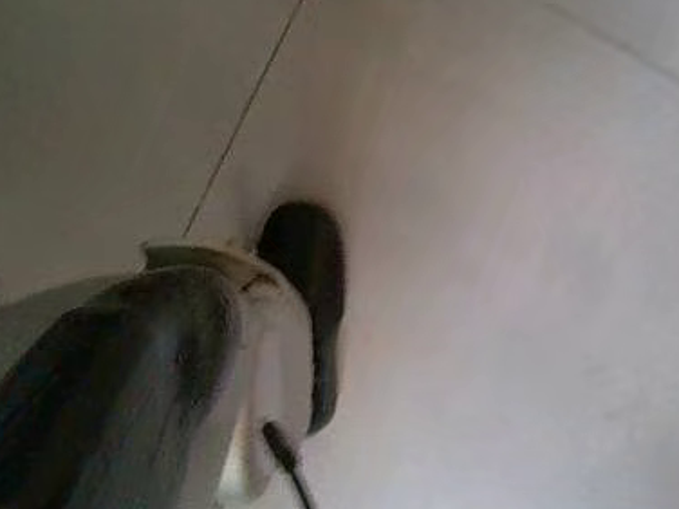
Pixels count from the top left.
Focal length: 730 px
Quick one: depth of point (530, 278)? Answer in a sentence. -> The z-distance from the camera to point (530, 278) is 61.4 centimeters.
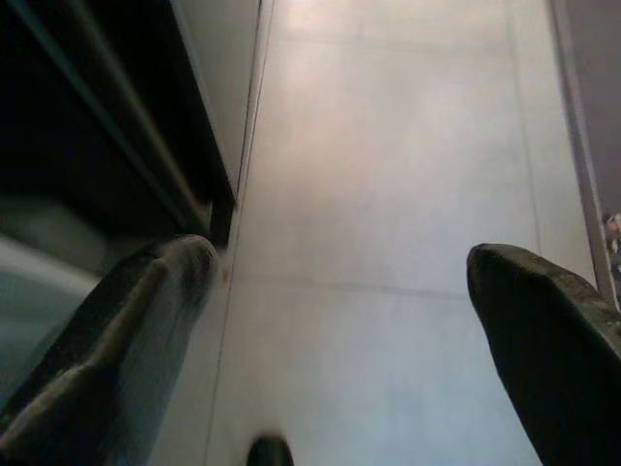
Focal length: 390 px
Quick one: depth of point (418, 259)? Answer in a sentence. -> The z-distance from the camera to point (418, 259) is 73.4 centimeters.
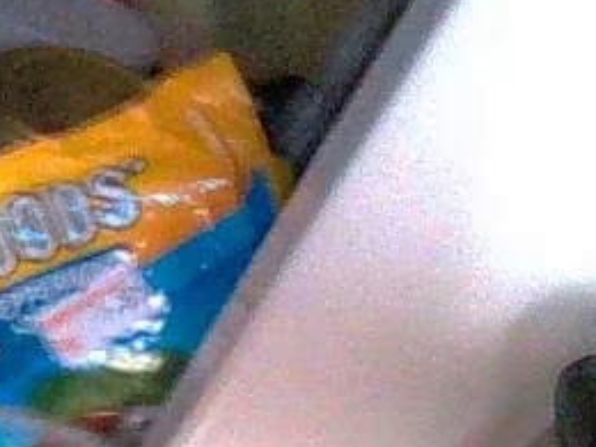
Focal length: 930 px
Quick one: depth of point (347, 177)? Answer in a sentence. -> The z-distance from the camera to point (347, 177) is 9.6 centimeters.
